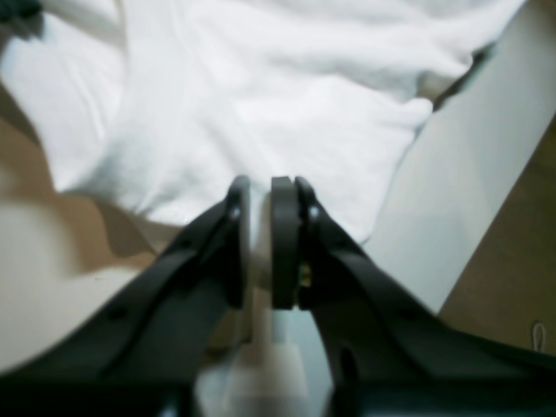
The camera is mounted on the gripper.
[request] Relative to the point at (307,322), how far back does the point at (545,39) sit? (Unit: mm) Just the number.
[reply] 59
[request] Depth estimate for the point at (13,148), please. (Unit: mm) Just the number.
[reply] 140
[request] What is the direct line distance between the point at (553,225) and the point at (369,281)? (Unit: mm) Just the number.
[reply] 1207
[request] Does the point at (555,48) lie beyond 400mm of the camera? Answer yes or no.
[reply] No
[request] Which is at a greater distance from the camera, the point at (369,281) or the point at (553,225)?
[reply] point at (553,225)
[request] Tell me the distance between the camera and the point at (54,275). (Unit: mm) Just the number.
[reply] 133
